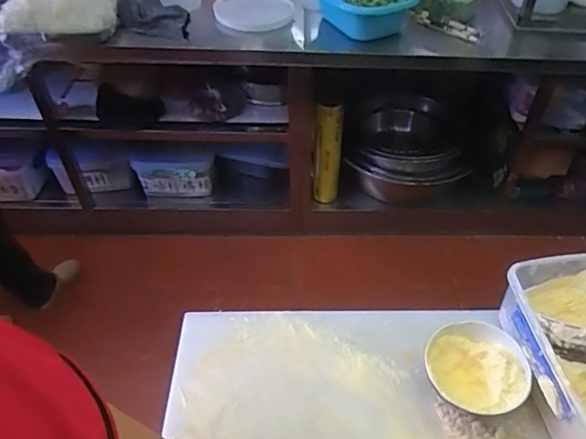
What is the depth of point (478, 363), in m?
0.695
